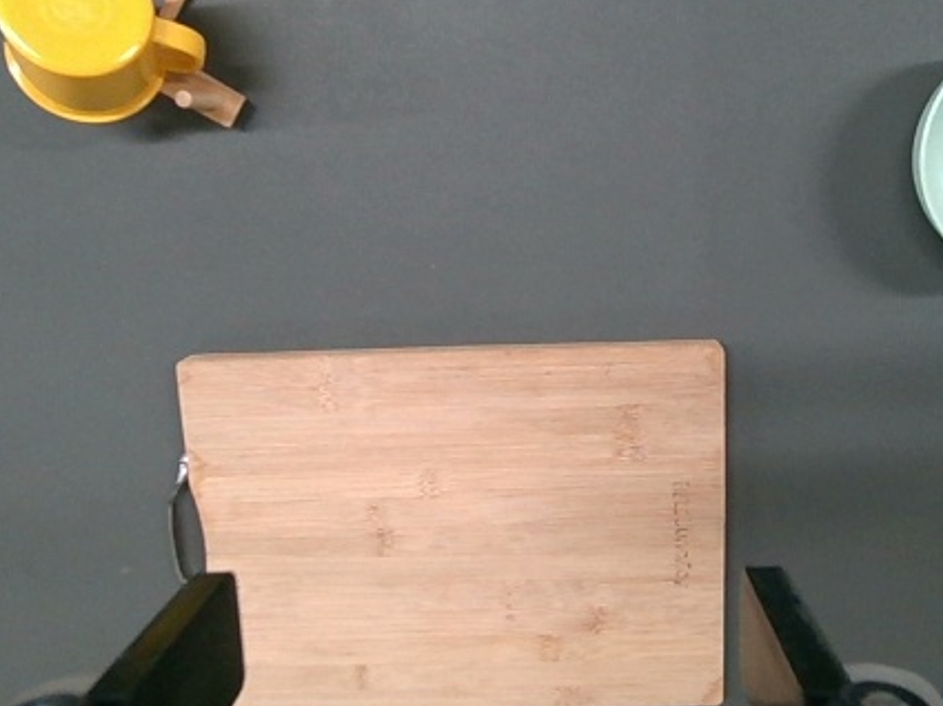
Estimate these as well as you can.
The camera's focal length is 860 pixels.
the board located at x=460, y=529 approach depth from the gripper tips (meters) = 0.362
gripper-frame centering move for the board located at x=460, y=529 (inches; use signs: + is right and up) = (-1.8, -4.4)
